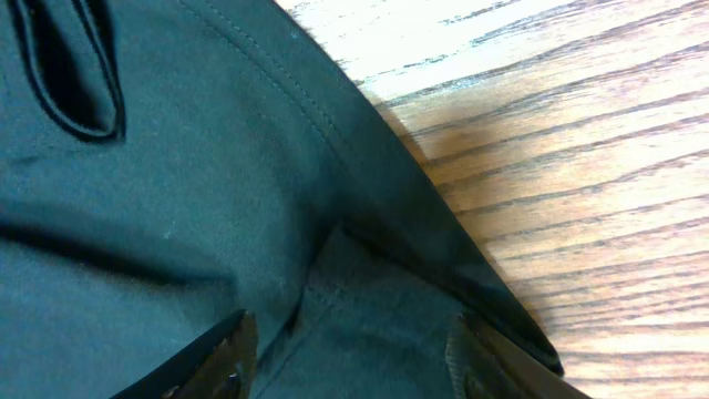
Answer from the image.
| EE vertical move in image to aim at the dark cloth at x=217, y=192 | up |
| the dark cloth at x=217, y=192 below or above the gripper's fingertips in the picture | above |
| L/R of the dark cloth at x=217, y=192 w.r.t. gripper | left |
